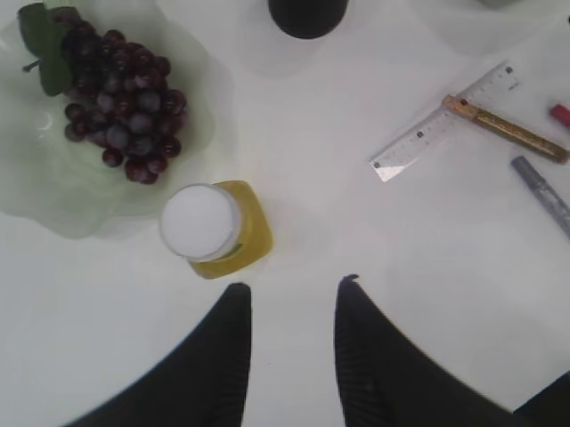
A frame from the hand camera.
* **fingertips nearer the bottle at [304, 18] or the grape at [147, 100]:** the grape
